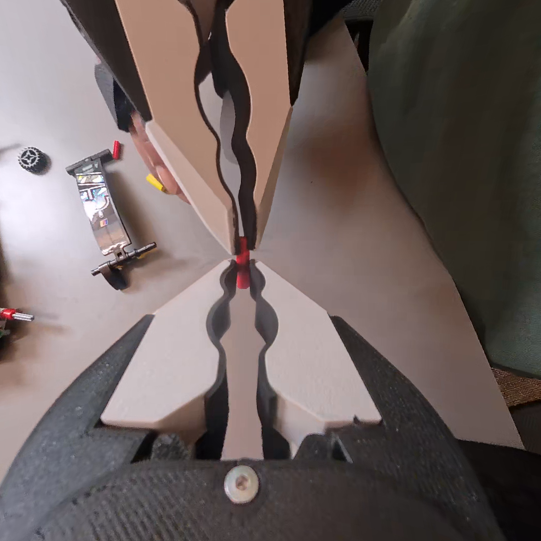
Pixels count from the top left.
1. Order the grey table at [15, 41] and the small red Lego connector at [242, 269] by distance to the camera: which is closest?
small red Lego connector
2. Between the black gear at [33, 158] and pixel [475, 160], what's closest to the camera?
pixel [475, 160]
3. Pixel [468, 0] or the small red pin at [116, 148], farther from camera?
small red pin at [116, 148]
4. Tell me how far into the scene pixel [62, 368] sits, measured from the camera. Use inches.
8.4
